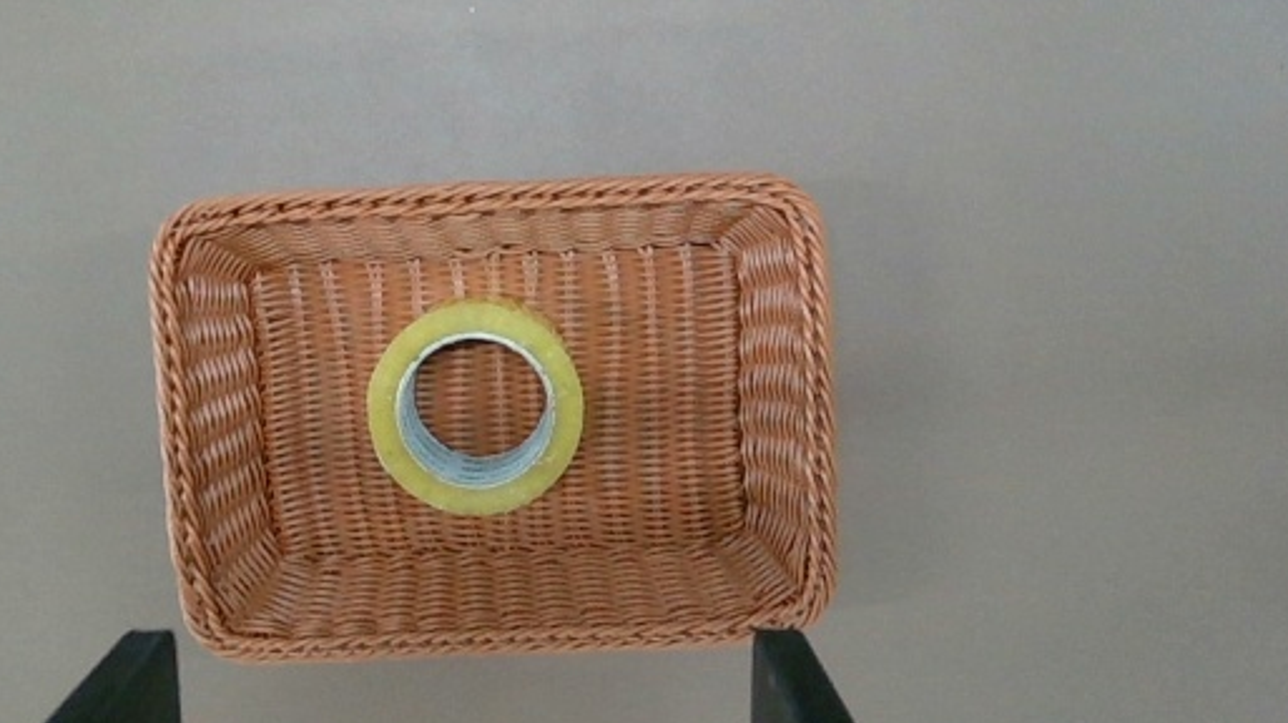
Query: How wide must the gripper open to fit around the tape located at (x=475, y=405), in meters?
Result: approximately 0.116 meters
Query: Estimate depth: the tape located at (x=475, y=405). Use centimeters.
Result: approximately 56.5 centimeters
